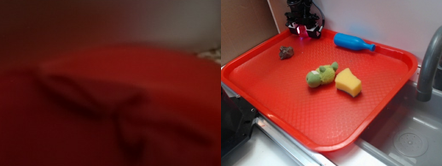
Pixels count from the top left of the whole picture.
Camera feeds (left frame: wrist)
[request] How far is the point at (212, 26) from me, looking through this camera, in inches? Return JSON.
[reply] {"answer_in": 3}
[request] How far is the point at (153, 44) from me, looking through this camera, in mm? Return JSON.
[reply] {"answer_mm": 69}
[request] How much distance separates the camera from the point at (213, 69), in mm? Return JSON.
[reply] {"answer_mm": 64}
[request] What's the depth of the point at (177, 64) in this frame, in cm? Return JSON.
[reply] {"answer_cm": 6}
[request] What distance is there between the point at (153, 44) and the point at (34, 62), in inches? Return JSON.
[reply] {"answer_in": 1}
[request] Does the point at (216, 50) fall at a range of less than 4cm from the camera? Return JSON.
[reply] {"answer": false}
